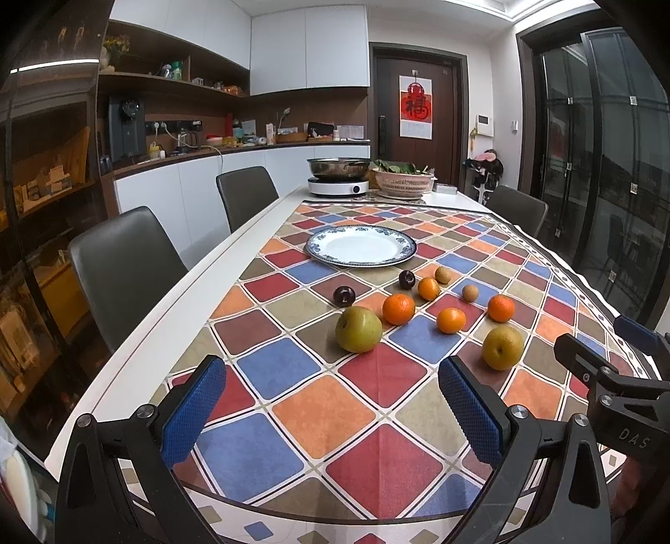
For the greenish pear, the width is 4.8 centimeters.
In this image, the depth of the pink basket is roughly 84.3 centimeters.
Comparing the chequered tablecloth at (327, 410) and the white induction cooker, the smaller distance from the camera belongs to the chequered tablecloth.
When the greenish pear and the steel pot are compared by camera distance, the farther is the steel pot.
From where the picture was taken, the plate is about 50.3 centimeters away.
